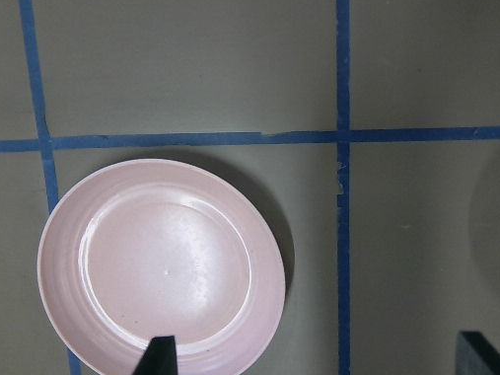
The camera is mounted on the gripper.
Query: Along the approach axis only, how far from the fingertips to the pink plate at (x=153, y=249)? Use m.
Result: Approximately 0.226 meters.
Query: left or right of the jaws: the pink plate
Result: Left for the pink plate.
